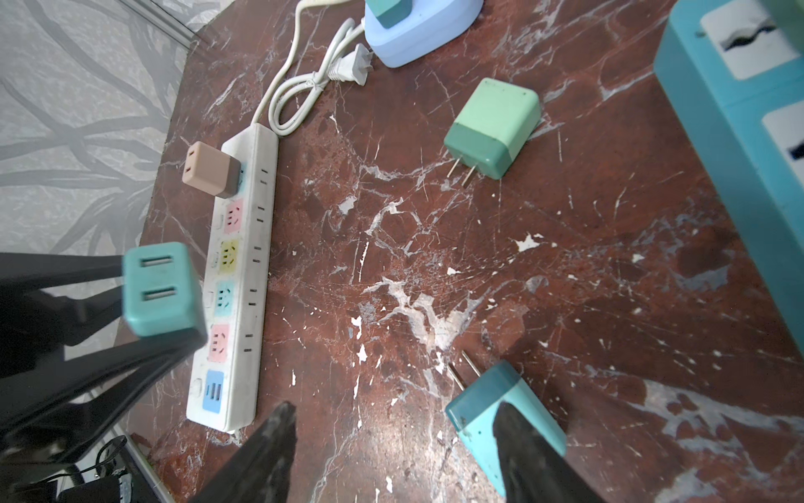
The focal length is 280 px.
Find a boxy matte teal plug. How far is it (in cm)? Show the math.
Location: (163, 306)
Edges: (155, 244), (165, 332)
Apparent size = √((165 - 155)² + (332 - 244)²) = 89 px
Real size ≈ 4.3 cm
Depth = focal length · real size / apparent size = 280 · 4.3 / 89 = 13.5 cm
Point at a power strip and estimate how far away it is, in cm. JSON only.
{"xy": [222, 402], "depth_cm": 26.5}
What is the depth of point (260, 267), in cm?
30.4
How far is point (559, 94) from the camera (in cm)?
17.9
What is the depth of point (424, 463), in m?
0.184
